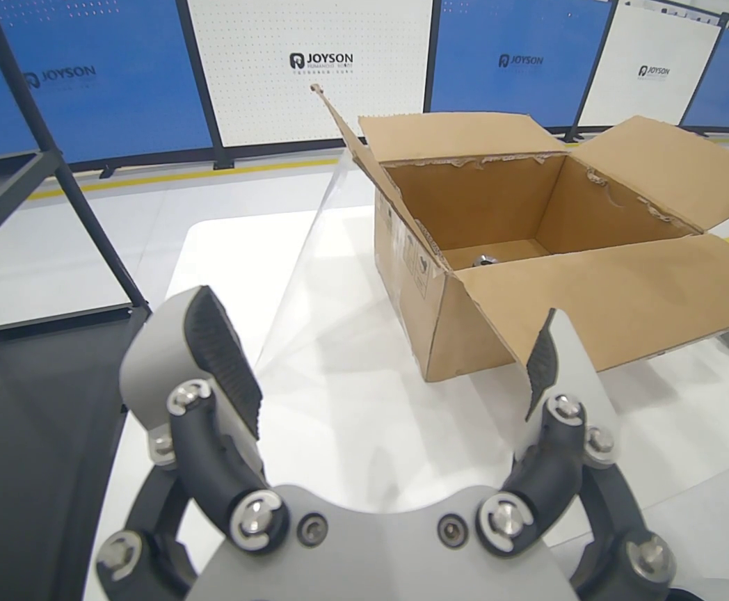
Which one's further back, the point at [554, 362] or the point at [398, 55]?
The point at [398, 55] is farther.
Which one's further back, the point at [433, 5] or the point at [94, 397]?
The point at [433, 5] is farther.
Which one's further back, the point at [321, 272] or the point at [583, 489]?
The point at [321, 272] is farther.
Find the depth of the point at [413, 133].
47.4 centimetres or so.
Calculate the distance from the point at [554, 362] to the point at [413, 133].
I get 46.1 centimetres.
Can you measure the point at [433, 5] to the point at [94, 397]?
I get 266.3 centimetres.
